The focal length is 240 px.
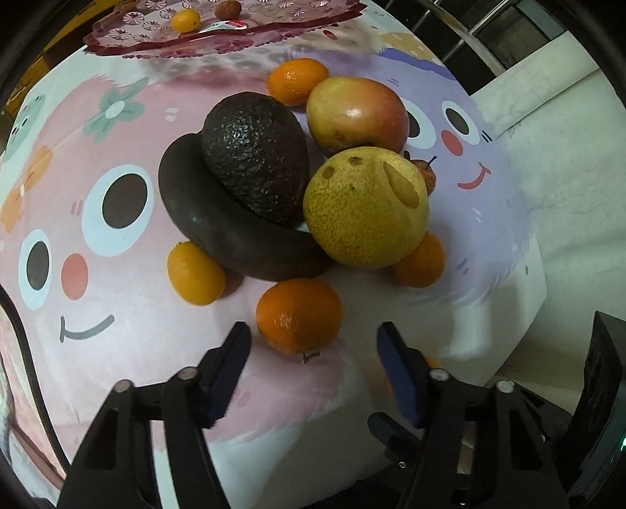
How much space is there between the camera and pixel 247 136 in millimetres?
102

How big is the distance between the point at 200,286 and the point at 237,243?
0.030m

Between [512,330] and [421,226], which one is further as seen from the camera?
[512,330]

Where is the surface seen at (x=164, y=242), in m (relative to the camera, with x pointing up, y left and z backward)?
(0.015, 0.095, -0.134)

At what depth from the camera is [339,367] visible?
0.503 feet

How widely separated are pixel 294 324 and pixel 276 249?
3.9 centimetres

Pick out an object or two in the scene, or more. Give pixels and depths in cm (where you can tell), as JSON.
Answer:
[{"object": "avocado", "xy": [254, 156], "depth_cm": 10.5}, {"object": "brown fruit", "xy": [228, 6]}, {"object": "white cover", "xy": [567, 165]}, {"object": "yellow pear", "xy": [363, 207], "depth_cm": 9.8}, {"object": "red apple", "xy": [356, 116], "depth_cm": 11.3}, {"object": "tangerine", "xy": [299, 315], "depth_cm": 11.0}]

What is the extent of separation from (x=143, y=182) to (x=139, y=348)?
11.4cm

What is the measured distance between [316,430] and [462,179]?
26.4cm

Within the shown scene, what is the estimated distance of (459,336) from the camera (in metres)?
0.182

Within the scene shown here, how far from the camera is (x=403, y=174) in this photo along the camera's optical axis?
11.4 centimetres

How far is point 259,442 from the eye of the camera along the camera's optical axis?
0.134 meters

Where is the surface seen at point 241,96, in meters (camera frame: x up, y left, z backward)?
(0.091, 0.038, -0.102)

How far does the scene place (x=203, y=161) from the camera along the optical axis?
115mm

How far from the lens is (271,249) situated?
0.119 m

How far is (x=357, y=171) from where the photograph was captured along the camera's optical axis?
9.9 cm

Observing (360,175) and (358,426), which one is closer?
(360,175)

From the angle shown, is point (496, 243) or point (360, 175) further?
point (496, 243)
